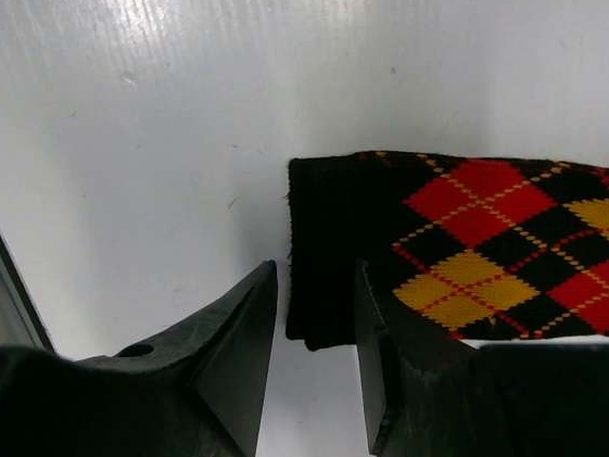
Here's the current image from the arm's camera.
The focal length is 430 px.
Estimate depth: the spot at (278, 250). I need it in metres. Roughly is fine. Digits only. 0.15
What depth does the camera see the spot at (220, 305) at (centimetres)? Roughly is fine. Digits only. 11
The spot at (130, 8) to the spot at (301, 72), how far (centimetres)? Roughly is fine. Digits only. 5
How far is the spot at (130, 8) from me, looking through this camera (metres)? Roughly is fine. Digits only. 0.12
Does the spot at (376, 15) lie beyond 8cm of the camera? yep
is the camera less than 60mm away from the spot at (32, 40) nope
